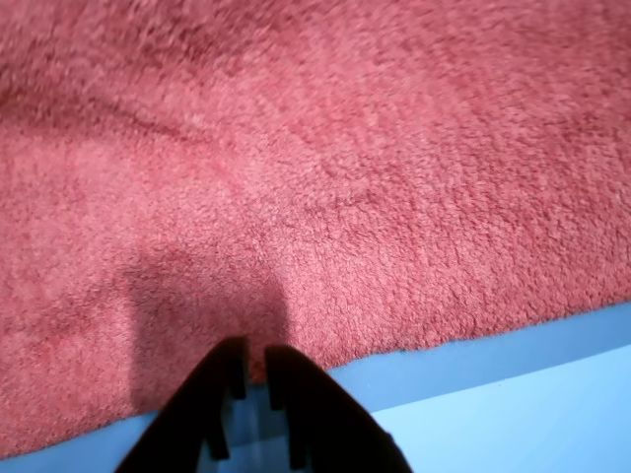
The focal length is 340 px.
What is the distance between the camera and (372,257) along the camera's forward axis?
0.367ft

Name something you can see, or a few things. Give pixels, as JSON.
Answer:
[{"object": "blanket", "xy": [325, 168]}]
